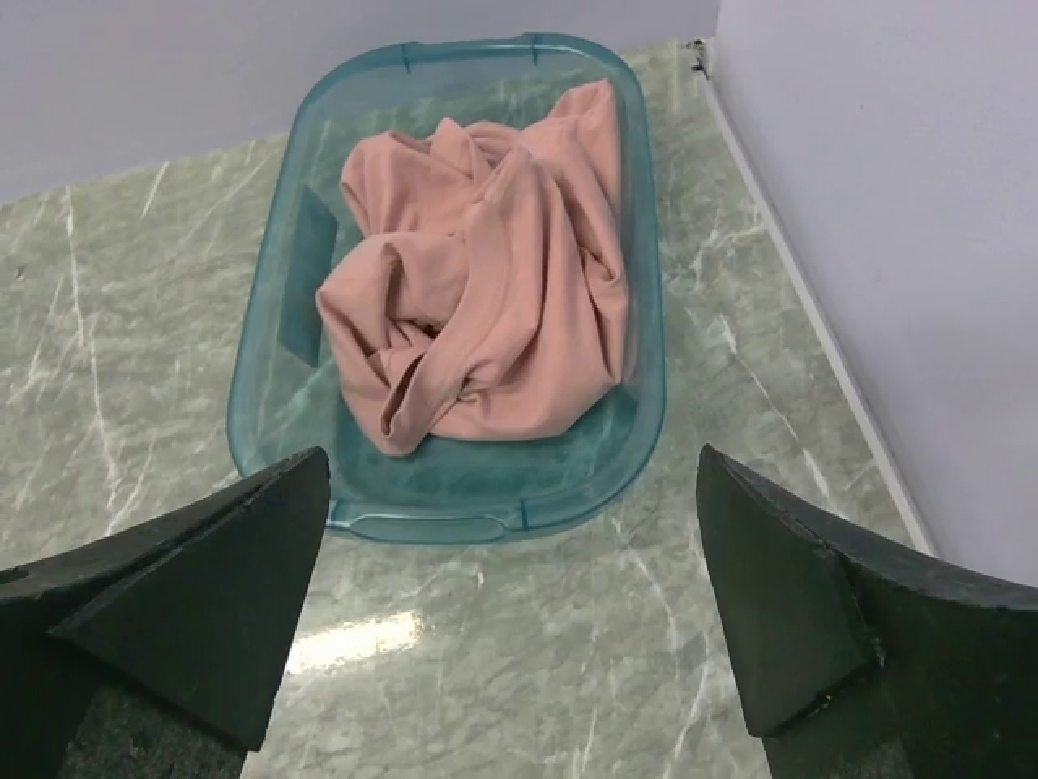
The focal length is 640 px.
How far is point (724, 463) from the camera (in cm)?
13.2
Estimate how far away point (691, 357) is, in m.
0.44
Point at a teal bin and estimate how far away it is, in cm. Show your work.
Position in the image: (451, 494)
Edge pixels: (252, 288), (659, 288)
Size in the image = 659 - 252 = 407 px
Physical size ≈ 25.2 cm
Depth = focal length * physical size / size in the image = 640 * 25.2 / 407 = 39.6 cm
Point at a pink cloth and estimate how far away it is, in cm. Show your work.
Position in the image: (474, 315)
Edge pixels: (456, 123), (496, 439)
Size in the image = sqrt((496 - 456)^2 + (439 - 123)^2) = 319 px
Physical size ≈ 21.3 cm
Depth = focal length * physical size / size in the image = 640 * 21.3 / 319 = 42.7 cm
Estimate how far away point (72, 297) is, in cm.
51.9
